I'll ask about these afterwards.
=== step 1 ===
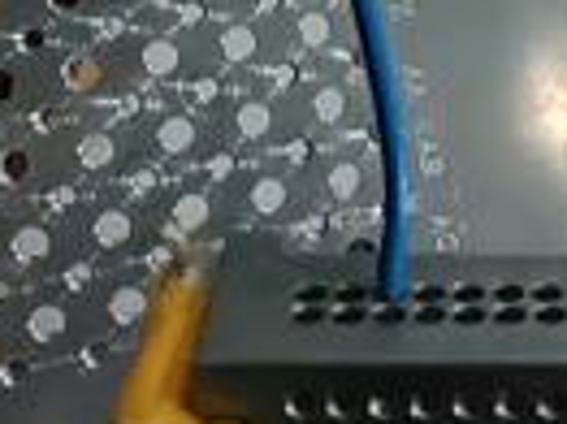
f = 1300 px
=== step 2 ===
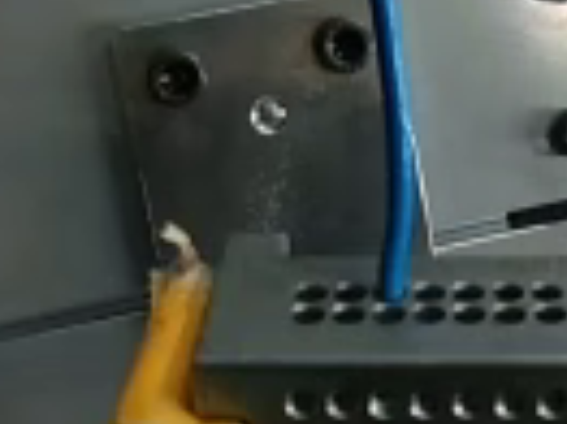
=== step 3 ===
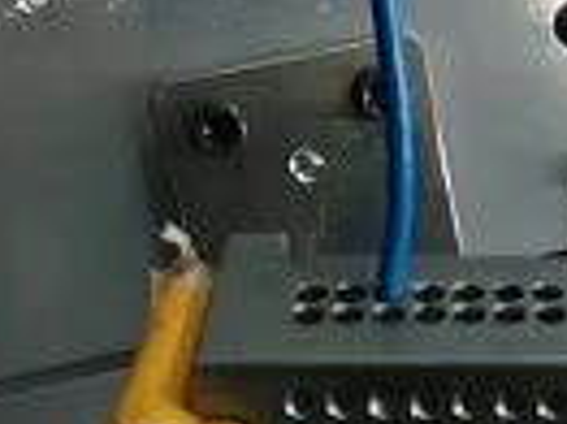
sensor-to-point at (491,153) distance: 25 cm
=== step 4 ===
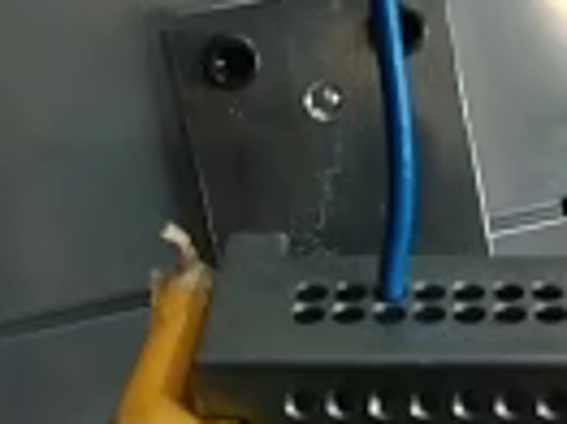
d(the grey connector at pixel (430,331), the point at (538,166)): 13 cm
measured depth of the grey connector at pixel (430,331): 12 cm
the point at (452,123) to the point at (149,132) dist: 5 cm
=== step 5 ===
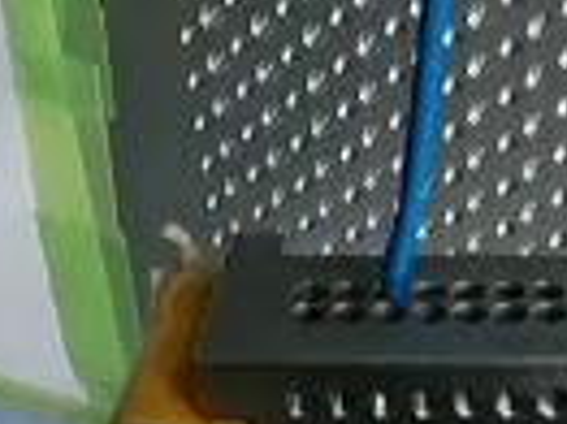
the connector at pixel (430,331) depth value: 12 cm
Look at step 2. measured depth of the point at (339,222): 24 cm
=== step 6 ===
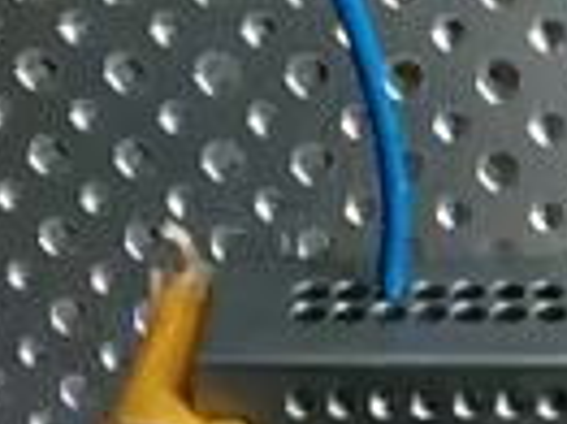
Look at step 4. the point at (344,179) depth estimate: 24 cm
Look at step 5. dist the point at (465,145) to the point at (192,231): 14 cm
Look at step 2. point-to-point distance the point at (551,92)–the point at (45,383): 11 cm
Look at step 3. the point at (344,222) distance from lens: 24 cm
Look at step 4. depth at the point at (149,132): 24 cm
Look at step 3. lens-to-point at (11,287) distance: 25 cm
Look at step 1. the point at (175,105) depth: 33 cm
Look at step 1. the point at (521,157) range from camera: 34 cm
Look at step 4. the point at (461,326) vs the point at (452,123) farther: The point at (452,123)
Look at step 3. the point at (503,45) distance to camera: 25 cm
